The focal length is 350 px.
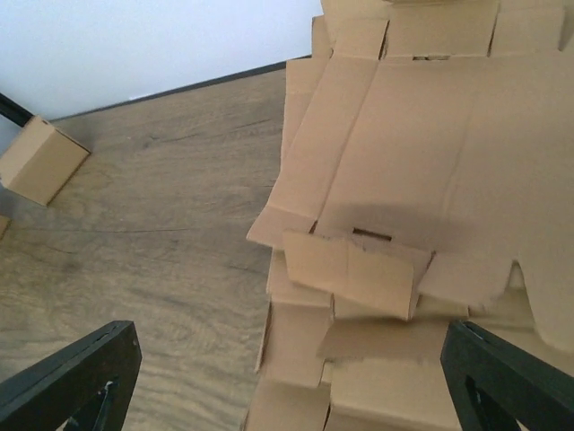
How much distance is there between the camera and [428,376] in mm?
216

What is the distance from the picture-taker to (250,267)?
325mm

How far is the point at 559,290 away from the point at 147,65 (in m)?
0.560

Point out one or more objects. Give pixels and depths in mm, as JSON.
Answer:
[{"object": "sheet", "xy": [404, 153], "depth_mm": 284}]

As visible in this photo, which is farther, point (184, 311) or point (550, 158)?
point (184, 311)

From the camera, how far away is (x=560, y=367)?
0.191 meters

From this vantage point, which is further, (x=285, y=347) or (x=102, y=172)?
(x=102, y=172)

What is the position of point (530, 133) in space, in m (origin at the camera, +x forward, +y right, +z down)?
(0.246, 0.174, -0.058)

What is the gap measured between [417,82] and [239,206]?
205 mm

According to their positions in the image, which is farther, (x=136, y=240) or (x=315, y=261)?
(x=136, y=240)

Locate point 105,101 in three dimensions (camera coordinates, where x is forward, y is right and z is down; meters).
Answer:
(0.634, -0.329, -0.209)

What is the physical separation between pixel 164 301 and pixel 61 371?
0.305 m

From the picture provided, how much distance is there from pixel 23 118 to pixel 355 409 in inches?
33.94

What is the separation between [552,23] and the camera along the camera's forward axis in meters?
0.271

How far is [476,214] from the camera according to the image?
237 mm

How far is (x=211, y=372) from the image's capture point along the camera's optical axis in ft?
0.967

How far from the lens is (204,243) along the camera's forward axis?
1.195 feet

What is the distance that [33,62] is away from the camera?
0.583 metres
